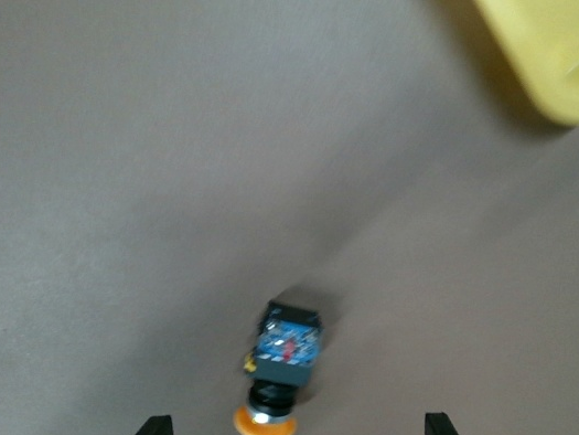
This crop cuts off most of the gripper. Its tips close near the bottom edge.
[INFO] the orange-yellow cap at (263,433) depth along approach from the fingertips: 8.9 centimeters
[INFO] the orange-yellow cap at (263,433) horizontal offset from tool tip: left 2.8 centimeters
